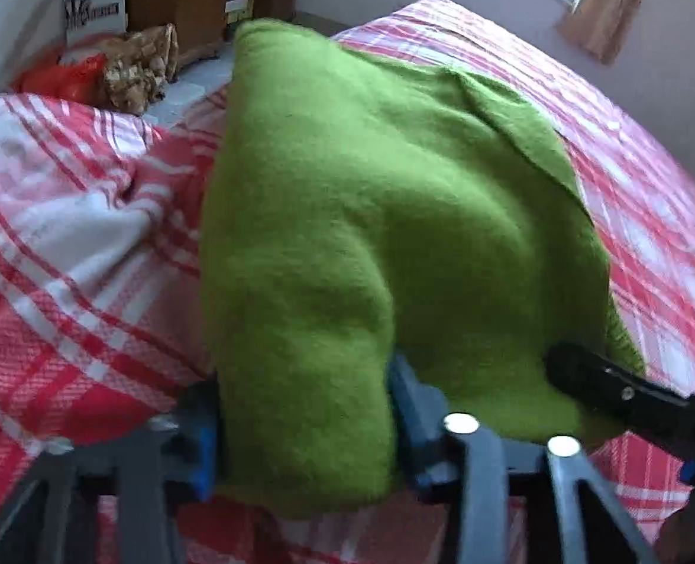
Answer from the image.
Find the distance between point [235, 480] and the camera. 7.7 cm
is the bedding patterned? yes, it's plaid
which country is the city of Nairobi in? Kenya
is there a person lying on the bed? No, nobody is lying on it.
Taking depth into account, what's the distance between point [285, 327] and the green knitted sweater at pixel [355, 214]? 3.9 cm
Does the camera see point [510, 162] at a greater distance than point [358, 154]? Return a boolean. true
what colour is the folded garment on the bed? It's green.
Work out which of the green knitted sweater at pixel [355, 214] and the floor at pixel [186, 93] is closer to the camera. the green knitted sweater
